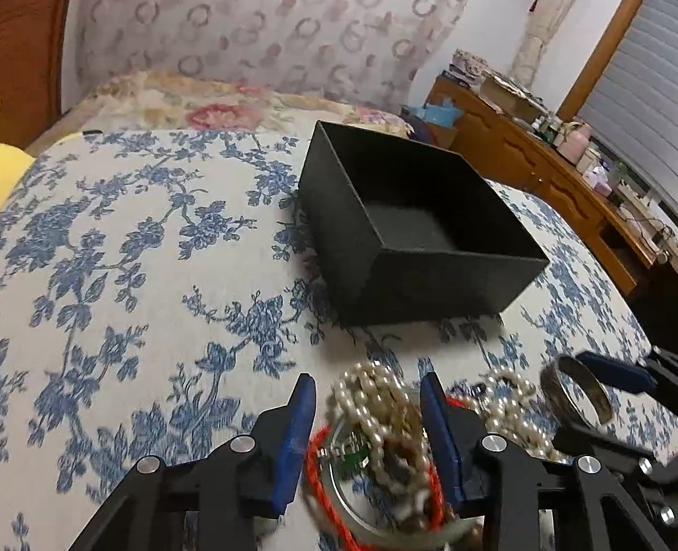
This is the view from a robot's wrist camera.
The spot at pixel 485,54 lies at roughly 5.8 feet from the camera.
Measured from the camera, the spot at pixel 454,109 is 5.6 feet away.
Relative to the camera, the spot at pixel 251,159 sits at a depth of 0.8 feet.
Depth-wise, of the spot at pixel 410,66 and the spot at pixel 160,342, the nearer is the spot at pixel 160,342.
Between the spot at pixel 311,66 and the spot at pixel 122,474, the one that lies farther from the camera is the spot at pixel 311,66.
